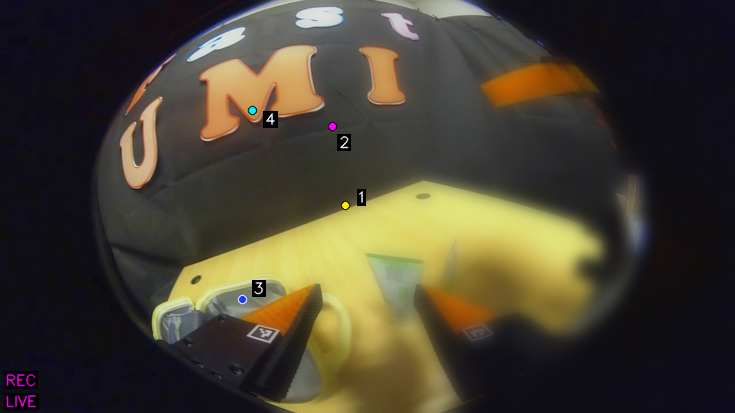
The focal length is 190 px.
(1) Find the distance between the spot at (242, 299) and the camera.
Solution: 24.8 centimeters.
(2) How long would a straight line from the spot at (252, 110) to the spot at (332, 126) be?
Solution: 25.1 centimeters.
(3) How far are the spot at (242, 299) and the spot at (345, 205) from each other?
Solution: 48.3 centimeters.
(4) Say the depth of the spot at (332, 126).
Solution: 49.8 centimeters.
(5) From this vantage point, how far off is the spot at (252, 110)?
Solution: 35.8 centimeters.
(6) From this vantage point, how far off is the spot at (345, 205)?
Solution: 65.2 centimeters.
